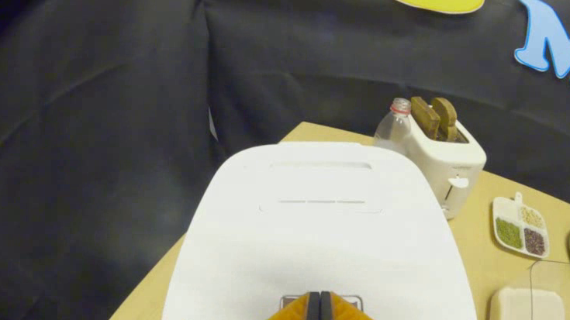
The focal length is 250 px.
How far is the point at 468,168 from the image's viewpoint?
1.094 feet

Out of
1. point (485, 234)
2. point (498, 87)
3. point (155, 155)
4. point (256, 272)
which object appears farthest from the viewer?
point (155, 155)

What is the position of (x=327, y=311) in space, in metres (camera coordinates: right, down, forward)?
(0.021, 0.092, 0.107)

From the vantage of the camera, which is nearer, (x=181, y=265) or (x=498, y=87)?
(x=181, y=265)

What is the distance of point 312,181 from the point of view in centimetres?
25.8

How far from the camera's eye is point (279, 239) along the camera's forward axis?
0.191m

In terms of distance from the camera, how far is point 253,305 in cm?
13.8

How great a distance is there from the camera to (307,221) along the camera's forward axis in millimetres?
206

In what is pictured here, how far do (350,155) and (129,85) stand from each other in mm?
677

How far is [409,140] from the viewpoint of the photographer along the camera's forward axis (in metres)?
0.414

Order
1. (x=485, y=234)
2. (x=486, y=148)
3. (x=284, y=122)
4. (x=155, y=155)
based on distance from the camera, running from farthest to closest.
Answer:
(x=284, y=122) → (x=155, y=155) → (x=486, y=148) → (x=485, y=234)

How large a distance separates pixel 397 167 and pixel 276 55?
618 mm

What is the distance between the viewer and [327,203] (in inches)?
8.85

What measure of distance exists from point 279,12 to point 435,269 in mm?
804

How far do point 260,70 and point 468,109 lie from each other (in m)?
0.657

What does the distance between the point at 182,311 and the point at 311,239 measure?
0.398 feet

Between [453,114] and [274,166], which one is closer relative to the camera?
[274,166]

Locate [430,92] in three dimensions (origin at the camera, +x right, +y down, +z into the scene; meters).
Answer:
(0.401, -0.234, 0.594)

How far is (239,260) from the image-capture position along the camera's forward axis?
175 mm

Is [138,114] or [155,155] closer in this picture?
[138,114]

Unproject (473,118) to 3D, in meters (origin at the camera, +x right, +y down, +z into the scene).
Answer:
(0.543, -0.163, 0.568)

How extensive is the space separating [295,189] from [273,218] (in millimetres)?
47

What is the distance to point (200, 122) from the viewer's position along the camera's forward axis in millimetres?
855
